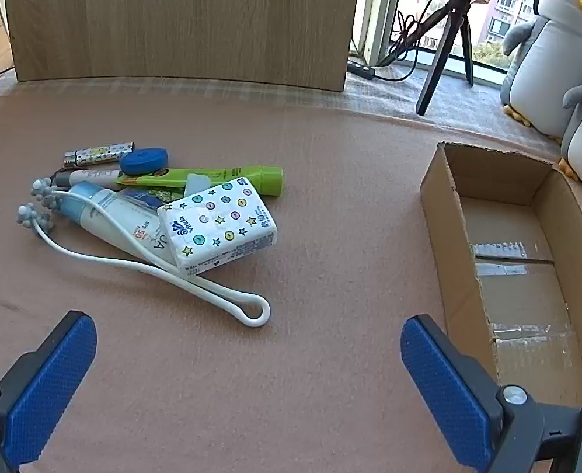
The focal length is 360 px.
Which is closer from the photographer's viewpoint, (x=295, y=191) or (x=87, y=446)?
(x=87, y=446)

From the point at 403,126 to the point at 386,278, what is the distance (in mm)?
233

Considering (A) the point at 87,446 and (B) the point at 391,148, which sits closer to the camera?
(A) the point at 87,446

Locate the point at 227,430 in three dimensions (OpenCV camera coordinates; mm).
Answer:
(-38, 129, 212)

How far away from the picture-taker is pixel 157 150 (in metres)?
0.339

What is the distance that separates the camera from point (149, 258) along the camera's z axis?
0.259 m

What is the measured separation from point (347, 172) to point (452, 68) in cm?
37.5

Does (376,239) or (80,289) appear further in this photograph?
(376,239)

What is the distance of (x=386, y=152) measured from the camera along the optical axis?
1.300 ft

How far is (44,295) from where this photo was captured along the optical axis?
24.7 cm

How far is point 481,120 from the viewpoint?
477 millimetres

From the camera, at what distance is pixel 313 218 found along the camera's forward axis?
0.327 m

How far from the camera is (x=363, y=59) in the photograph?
0.540m

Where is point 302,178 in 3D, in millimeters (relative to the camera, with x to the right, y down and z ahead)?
(11, -57, 356)

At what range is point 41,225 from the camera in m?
0.269

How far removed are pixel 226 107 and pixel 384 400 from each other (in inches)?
14.49

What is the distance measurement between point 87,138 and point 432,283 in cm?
40.6

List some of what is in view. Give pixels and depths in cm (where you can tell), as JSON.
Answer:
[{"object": "blue round tin", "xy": [143, 160], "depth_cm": 31.7}, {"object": "patterned stick", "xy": [100, 155], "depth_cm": 33.9}, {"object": "tripod", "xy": [452, 33], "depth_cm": 40.6}, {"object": "white-and-blue tube", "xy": [111, 221], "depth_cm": 26.6}, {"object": "empty cardboard box", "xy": [530, 267], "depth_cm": 31.3}, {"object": "green tube", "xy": [222, 177]}]
